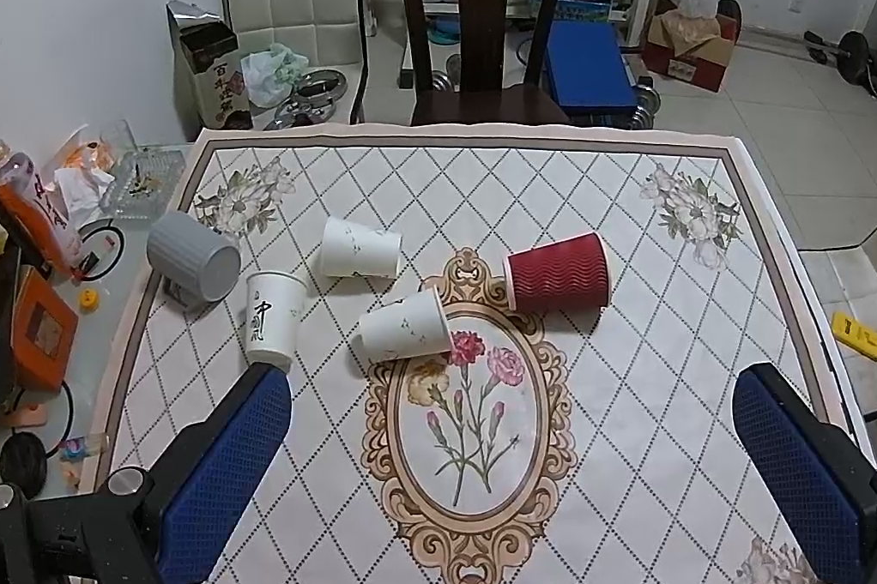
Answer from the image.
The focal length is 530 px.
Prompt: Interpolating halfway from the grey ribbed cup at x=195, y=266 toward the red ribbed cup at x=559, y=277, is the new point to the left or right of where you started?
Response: right

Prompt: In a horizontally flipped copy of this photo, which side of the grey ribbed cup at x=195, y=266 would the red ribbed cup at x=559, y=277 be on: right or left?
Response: left

